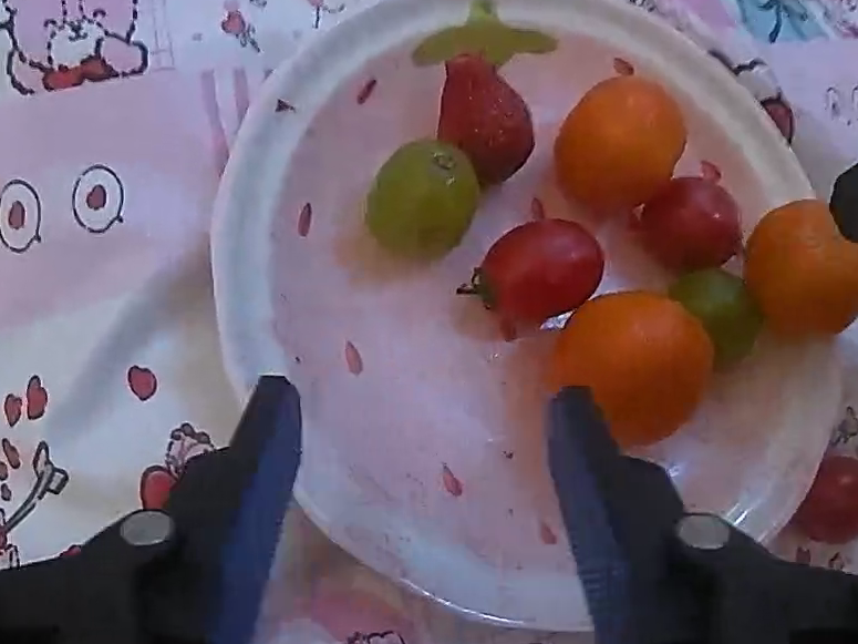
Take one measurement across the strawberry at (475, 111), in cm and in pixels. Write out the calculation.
Physical size ≈ 3.3 cm
Edge pixels: (445, 81), (525, 162)
Apparent size = √((525 - 445)² + (162 - 81)²) = 114 px
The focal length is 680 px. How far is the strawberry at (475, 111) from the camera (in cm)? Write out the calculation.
Distance = focal length × physical size / apparent size = 680 × 3.3 / 114 = 19.7 cm
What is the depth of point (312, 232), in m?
0.185
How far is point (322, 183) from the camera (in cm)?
19.0
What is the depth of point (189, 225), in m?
0.169
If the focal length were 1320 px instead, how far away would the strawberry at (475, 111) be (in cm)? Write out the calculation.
Distance = focal length × physical size / apparent size = 1320 × 3.3 / 114 = 38.2 cm
